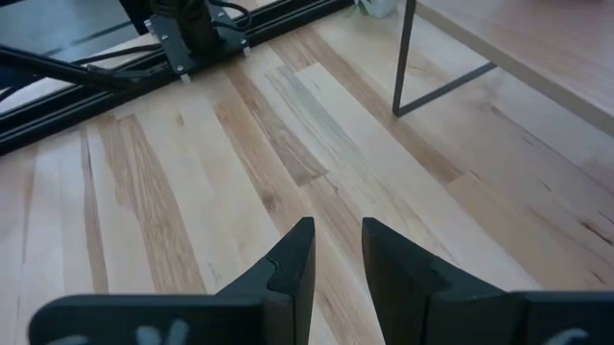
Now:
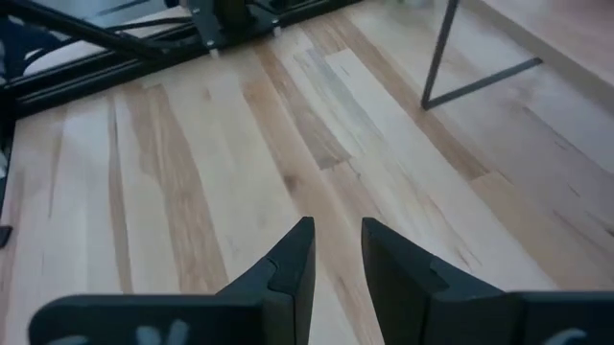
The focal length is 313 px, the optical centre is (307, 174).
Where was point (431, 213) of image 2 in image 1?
[410, 220]
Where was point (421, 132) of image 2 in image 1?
[394, 140]
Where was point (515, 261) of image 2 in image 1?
[495, 261]
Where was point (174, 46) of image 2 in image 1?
[144, 74]
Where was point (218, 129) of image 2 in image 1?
[193, 155]
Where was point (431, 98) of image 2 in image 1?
[401, 104]
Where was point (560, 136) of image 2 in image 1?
[528, 132]
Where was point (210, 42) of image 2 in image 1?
[180, 67]
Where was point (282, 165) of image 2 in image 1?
[260, 185]
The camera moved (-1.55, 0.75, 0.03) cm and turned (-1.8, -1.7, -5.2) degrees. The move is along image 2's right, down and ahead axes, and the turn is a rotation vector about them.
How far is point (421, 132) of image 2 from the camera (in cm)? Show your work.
Same point in image 1: (394, 140)
Lens distortion: small
With the camera's turn undone = (394, 140) rotated by (1.8, 1.7, 5.2) degrees = (408, 138)
Shift in x = 408 − 421 = -13 px
Pixels from centre = 408 − 307 = 101 px
Depth = (focal length × move right − pixels from centre × move ahead) / shift = (313 × (-1.55) − 101 × 0.03) / (-13) = (-485.15 − 3.03) / (-13) = -488.18 / (-13) = 37.6 cm
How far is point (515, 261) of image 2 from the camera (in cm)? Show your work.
Same point in image 1: (495, 261)
Lens distortion: small
With the camera's turn undone = (495, 261) rotated by (1.8, 1.7, 5.2) degrees = (498, 269)
Shift in x = 498 − 515 = -17 px
Pixels from centre = 498 − 307 = 191 px
Depth = (focal length × move right − pixels from centre × move ahead) / shift = (313 × (-1.55) − 191 × 0.03) / (-17) = (-485.15 − 5.73) / (-17) = -490.88 / (-17) = 28.9 cm
